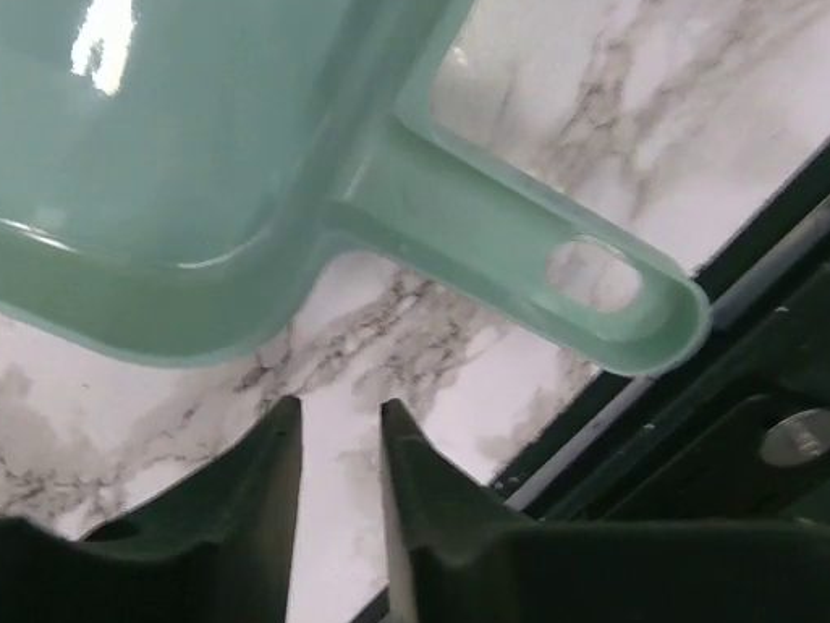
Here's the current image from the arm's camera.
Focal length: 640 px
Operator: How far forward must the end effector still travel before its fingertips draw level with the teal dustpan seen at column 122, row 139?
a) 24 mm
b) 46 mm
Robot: b) 46 mm
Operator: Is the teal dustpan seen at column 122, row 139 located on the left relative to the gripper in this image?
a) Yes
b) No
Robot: a) Yes
